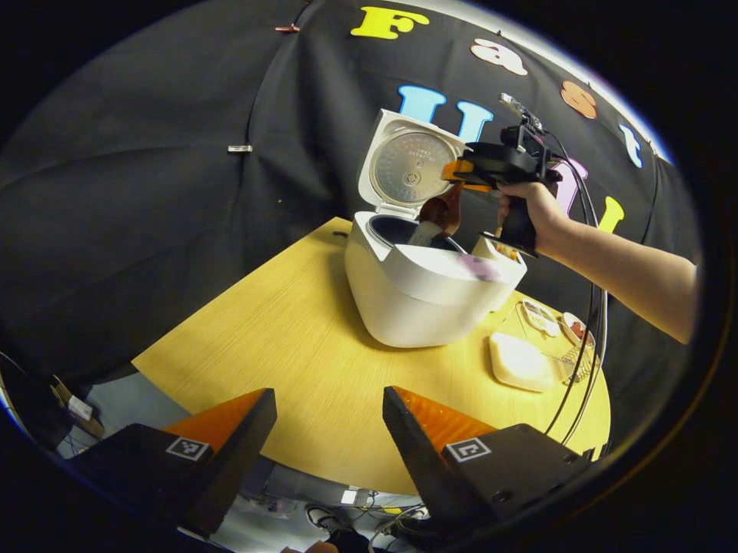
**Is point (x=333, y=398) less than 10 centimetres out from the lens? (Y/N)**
N

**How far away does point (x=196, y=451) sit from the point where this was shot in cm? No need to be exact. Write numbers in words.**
five centimetres

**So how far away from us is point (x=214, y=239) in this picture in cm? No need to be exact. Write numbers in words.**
seventy-four centimetres

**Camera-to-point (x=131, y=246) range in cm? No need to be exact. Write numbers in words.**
forty-three centimetres

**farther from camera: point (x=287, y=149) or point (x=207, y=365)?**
point (x=287, y=149)

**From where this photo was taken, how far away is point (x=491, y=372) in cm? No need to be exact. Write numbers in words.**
forty-one centimetres

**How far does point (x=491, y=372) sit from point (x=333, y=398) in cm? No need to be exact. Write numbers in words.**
thirty-two centimetres

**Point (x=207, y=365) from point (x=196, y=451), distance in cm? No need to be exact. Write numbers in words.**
twenty-six centimetres

